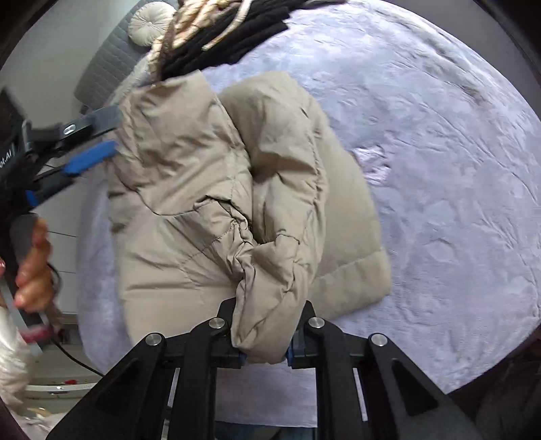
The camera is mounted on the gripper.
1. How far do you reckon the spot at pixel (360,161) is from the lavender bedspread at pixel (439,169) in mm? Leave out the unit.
81
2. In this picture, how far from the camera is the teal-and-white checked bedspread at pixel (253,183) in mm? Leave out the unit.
Not in view
